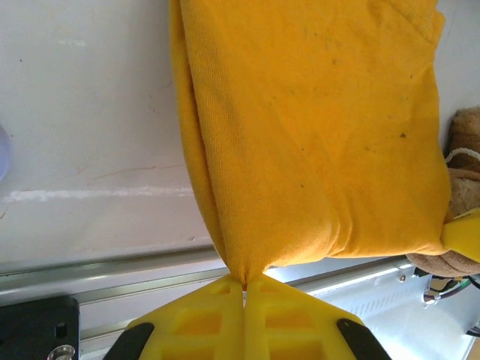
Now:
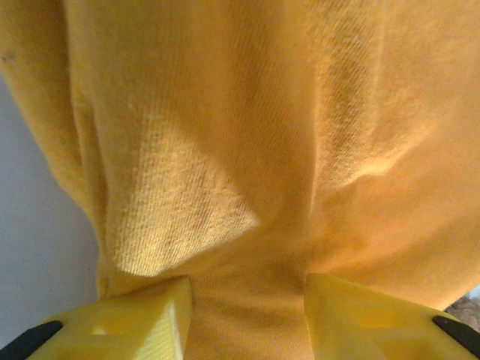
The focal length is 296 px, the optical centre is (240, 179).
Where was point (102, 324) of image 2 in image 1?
on the gripper
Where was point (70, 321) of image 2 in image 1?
on the gripper
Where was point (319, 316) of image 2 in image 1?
on the gripper
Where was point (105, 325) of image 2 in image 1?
on the gripper
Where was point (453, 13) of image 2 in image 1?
out of view
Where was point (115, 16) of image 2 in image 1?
out of view
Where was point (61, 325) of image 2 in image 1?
on the gripper
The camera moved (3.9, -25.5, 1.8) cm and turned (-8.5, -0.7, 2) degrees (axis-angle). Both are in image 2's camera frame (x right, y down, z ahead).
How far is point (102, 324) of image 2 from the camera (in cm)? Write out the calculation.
Match in image 1: it moves with the camera, so can't triangulate
Depth ≈ 6.6 cm
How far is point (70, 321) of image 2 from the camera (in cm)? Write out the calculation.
Match in image 1: it moves with the camera, so can't triangulate
Depth ≈ 6.4 cm
